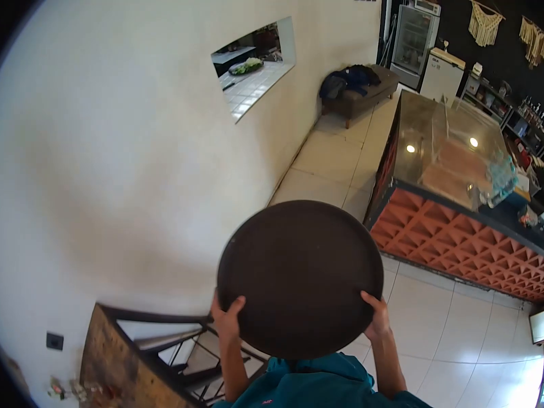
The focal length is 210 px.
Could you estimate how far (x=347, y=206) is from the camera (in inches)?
66.04

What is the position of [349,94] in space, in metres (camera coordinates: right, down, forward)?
(0.748, -1.101, 1.771)

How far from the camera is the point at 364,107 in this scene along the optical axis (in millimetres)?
1940

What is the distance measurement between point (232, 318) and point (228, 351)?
77 mm

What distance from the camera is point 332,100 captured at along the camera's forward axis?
190.7cm

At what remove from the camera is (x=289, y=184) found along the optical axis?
1.903 m

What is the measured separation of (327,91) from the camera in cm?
189.1

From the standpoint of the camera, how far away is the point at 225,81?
1281mm

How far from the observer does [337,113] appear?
2136 millimetres

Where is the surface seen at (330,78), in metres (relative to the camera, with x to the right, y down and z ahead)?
(0.593, -1.335, 1.850)

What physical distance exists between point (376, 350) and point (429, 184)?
0.632 m

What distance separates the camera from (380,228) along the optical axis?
1200mm

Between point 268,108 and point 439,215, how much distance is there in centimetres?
117.7

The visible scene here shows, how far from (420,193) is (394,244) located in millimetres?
665

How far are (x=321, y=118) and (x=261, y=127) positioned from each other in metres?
1.210

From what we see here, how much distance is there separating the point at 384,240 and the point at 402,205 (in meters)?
0.503

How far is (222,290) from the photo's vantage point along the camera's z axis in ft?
1.284

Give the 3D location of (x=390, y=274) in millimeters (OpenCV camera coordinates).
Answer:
(889, 534, 1324)
